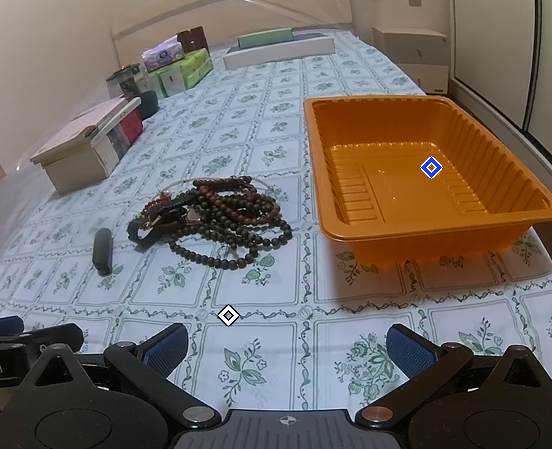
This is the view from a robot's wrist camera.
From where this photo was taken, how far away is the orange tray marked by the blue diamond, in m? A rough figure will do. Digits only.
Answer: 0.34
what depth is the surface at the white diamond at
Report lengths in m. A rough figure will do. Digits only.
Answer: 0.24
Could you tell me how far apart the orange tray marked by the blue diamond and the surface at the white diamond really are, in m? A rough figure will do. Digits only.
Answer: 0.30
